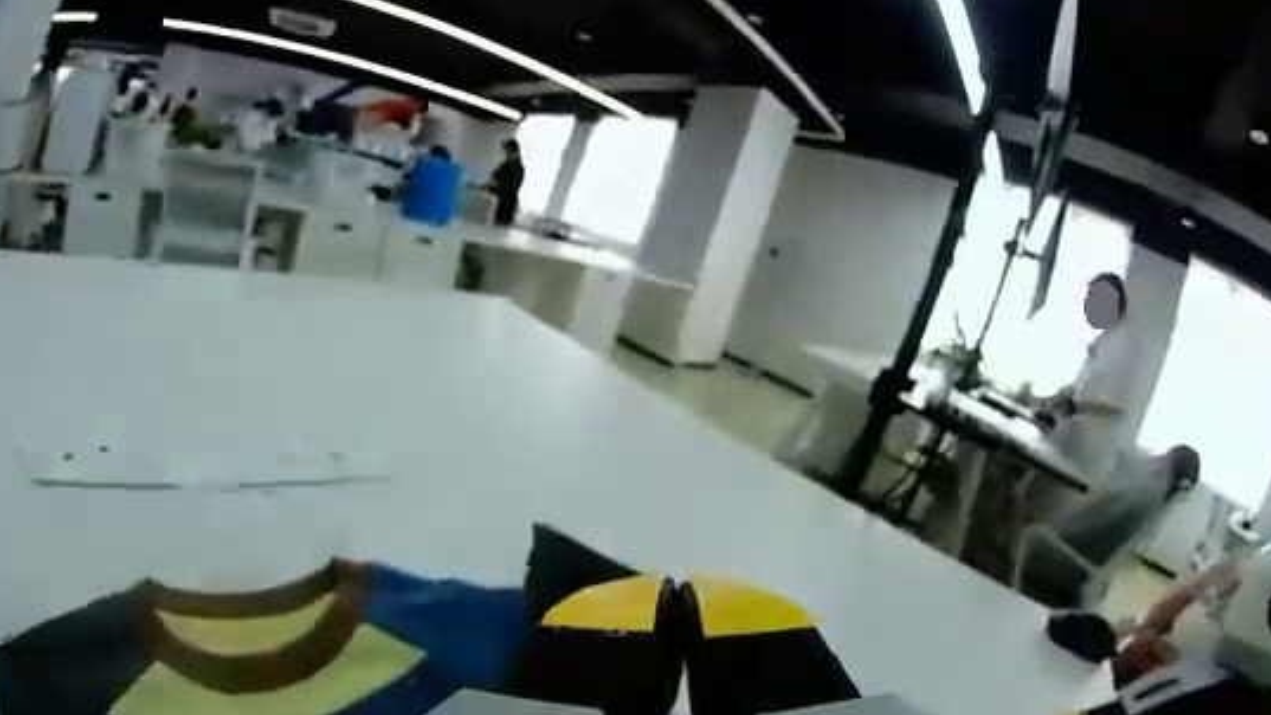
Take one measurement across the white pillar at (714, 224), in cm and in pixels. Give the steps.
Physical size ≈ 100.8 cm
Edge pixels: (656, 205), (759, 240)
Size in pixels = √((759 − 656)² + (240 − 205)²) = 109 px
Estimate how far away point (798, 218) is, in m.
4.891
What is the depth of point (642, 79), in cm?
476.2
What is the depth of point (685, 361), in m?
4.433
